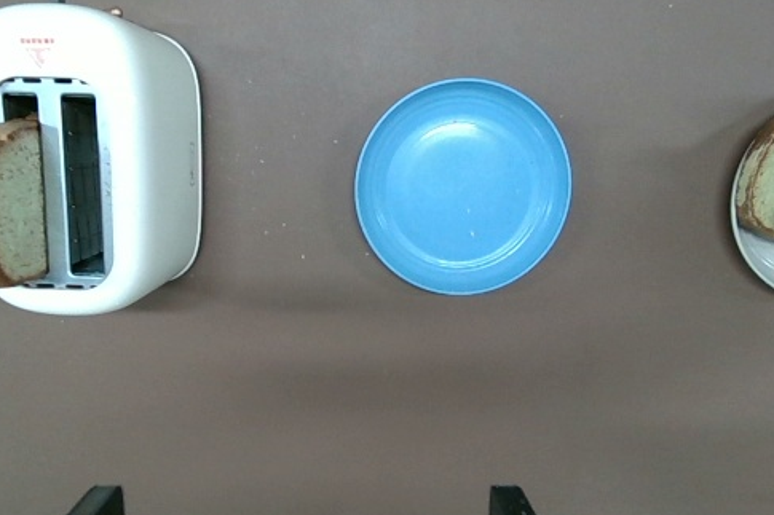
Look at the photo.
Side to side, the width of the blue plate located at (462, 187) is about 19.8 cm.
